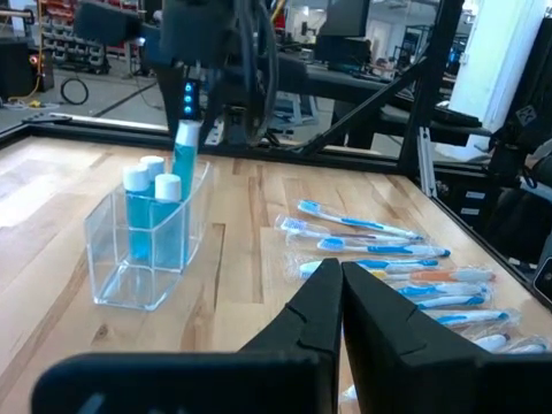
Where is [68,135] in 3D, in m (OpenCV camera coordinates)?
(-0.383, -0.133, 0.721)

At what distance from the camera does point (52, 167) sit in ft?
1.923

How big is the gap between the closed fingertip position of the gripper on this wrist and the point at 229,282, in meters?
0.267

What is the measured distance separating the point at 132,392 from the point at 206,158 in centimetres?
68.1

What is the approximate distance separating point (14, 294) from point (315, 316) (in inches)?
13.62

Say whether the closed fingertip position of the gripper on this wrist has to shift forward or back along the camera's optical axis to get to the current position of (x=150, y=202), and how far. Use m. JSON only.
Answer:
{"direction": "forward", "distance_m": 0.253}

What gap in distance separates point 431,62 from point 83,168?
628 millimetres

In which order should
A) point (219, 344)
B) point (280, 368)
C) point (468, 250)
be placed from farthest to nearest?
point (468, 250), point (219, 344), point (280, 368)

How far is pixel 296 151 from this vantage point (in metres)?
0.740

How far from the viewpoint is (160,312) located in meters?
0.322

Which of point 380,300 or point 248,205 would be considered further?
point 248,205

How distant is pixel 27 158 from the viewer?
2.009ft

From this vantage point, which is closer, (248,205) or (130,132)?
(248,205)

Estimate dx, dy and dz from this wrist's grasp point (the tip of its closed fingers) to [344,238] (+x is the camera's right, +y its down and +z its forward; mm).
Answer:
(67, 20, 354)

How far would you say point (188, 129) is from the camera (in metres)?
0.343

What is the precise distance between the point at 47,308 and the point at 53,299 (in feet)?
0.037

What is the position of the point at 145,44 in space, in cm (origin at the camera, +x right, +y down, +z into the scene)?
(-10.5, -13.2, 31.1)

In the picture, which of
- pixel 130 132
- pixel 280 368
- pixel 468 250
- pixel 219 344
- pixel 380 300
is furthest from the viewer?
pixel 130 132

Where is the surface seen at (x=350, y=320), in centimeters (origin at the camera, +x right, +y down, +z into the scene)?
(1.8, 2.7, 8.7)

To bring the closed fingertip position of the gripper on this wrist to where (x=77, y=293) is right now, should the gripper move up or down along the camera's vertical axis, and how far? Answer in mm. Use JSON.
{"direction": "down", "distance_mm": 55}

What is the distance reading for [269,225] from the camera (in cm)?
47.3

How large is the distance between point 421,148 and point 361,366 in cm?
71.0

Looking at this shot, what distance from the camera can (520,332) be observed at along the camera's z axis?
1.055 feet

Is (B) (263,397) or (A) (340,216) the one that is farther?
(A) (340,216)

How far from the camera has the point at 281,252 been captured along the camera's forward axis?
41.8cm

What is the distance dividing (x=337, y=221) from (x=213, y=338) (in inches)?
10.25

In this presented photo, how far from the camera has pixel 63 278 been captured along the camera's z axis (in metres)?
0.349
